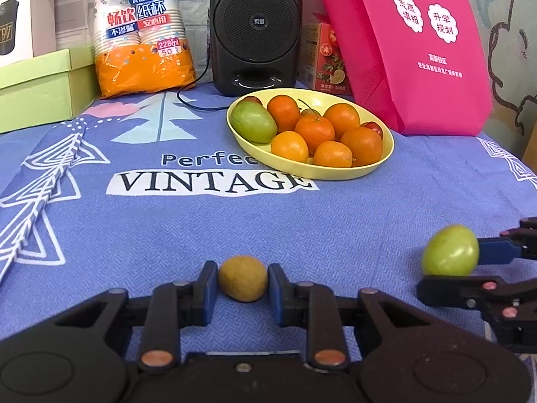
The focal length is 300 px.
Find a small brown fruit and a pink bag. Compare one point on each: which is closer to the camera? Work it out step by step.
Small brown fruit: pixel (242, 278), depth ≈ 13.9 cm
Pink bag: pixel (414, 34), depth ≈ 32.1 cm
Depths: 13.9 < 32.1
Answer: small brown fruit
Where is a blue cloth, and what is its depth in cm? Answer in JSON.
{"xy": [192, 224], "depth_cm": 19.4}
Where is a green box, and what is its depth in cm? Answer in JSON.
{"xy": [14, 96], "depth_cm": 28.5}
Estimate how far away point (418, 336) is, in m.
0.060
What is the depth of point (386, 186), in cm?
24.8
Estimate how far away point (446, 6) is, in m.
0.332
